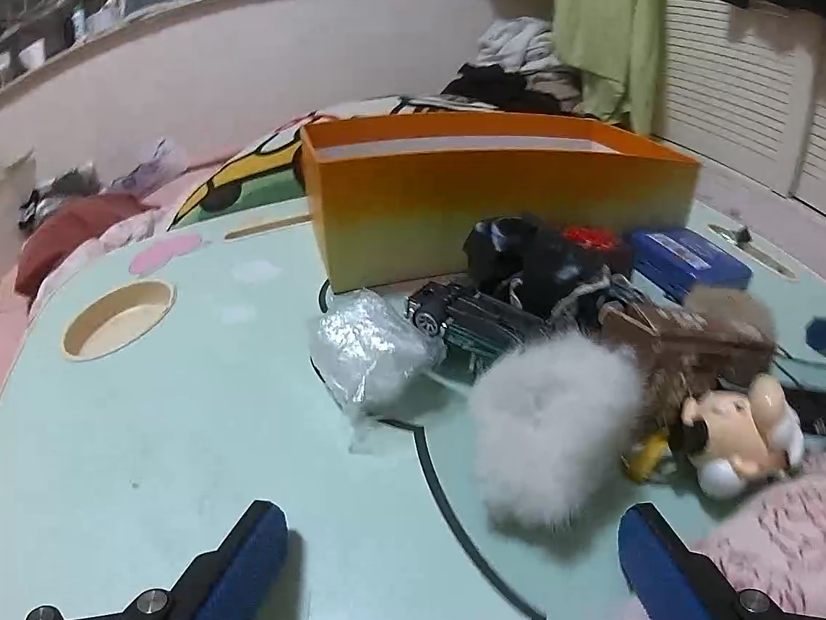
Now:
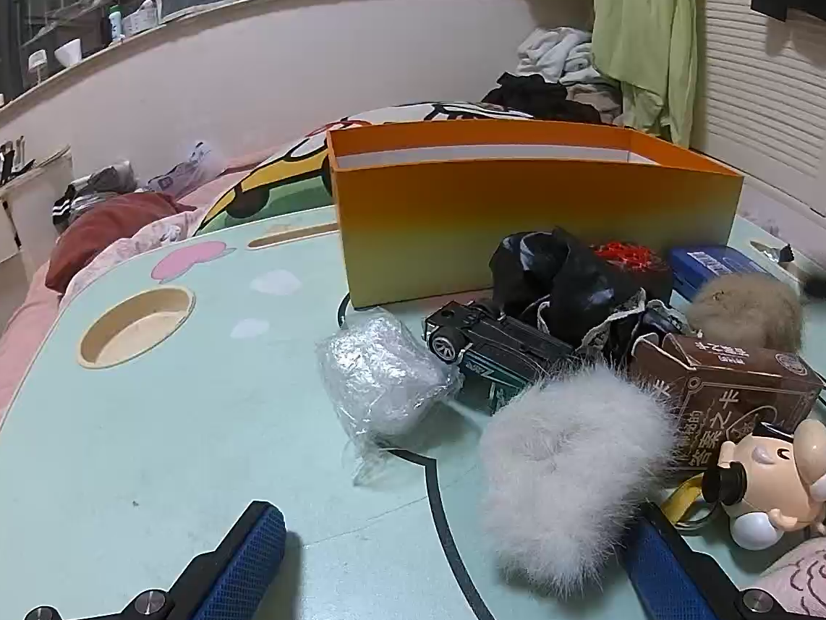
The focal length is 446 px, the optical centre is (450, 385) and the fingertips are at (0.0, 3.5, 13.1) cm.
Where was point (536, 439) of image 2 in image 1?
[519, 398]
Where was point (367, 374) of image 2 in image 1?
[358, 348]
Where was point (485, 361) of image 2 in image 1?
[466, 333]
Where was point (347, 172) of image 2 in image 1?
[327, 163]
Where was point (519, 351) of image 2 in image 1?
[496, 324]
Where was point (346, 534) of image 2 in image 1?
[343, 496]
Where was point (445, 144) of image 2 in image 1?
[417, 136]
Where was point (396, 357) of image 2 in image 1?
[384, 331]
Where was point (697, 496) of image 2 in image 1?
[664, 450]
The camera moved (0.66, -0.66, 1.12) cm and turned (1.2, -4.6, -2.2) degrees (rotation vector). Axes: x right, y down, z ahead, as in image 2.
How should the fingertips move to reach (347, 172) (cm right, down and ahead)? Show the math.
Match in image 1: (327, 163)
Lens distortion: too large to triangulate
Depth ≈ 15.0 cm
Right of the camera ≈ -3.8 cm
Down from the camera ≈ -8.0 cm
Offset = (right, down, depth) - fingertips = (-3.8, -8.0, 15.0) - (0.0, 3.5, 13.1) = (-3.8, -11.5, 1.9) cm
Between the fingers? no
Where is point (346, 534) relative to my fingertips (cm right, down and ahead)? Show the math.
Match in image 1: (343, 496)
Lens distortion: too large to triangulate
Depth ≈ 11.7 cm
Right of the camera ≈ -2.9 cm
Down from the camera ≈ 4.1 cm
Offset = (right, down, depth) - fingertips = (-2.9, 4.1, 11.7) - (0.0, 3.5, 13.1) = (-2.9, 0.6, -1.4) cm
Between the fingers? maybe
